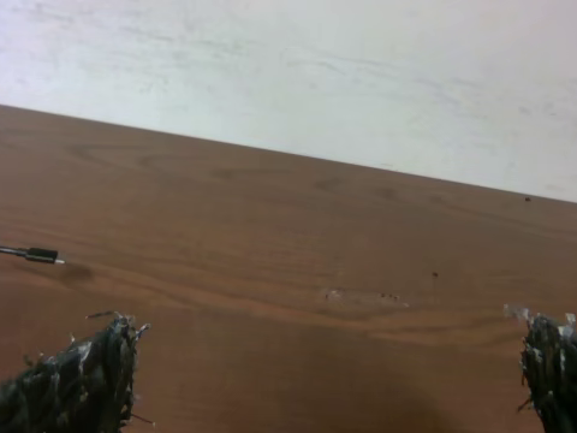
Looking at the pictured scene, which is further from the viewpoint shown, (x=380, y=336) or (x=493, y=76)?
(x=493, y=76)

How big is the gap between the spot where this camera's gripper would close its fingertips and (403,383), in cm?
22.0

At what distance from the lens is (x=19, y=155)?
50.2 cm

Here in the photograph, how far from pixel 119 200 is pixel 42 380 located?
39.9 centimetres

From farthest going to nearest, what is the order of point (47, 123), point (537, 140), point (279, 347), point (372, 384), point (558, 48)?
1. point (47, 123)
2. point (537, 140)
3. point (558, 48)
4. point (279, 347)
5. point (372, 384)

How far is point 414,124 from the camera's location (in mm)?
559

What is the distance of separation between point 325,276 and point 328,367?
10.3 cm

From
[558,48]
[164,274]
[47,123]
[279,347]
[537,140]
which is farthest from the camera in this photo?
[47,123]

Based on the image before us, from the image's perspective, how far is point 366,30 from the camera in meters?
0.508

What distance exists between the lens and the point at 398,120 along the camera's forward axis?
55.9 centimetres

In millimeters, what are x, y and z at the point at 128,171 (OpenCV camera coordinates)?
(-198, -56, 502)

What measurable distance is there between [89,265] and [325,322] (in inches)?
8.26

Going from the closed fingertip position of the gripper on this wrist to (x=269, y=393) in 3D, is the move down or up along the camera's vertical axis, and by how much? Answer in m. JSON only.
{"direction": "down", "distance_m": 0.086}

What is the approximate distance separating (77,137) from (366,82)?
1.342ft

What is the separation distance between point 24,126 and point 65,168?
14.7 centimetres

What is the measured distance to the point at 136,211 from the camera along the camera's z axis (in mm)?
431

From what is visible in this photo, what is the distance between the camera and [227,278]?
0.358 metres

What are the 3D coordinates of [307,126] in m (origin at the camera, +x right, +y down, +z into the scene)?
(0.029, -0.134, 0.582)

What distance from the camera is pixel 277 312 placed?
0.329m

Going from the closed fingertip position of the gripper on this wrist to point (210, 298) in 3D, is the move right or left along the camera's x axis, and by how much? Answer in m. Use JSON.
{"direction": "left", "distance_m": 0.072}

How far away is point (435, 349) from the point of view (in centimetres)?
31.1

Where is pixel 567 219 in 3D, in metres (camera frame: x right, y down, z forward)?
(0.410, 0.005, 0.535)

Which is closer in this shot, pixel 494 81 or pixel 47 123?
pixel 494 81

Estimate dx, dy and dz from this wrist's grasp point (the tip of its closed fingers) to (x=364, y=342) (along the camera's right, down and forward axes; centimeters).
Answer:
(5.4, 6.7, 21.6)

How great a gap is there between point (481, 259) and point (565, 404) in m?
0.390

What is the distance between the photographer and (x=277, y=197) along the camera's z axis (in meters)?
0.491

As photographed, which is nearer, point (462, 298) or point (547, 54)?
point (462, 298)
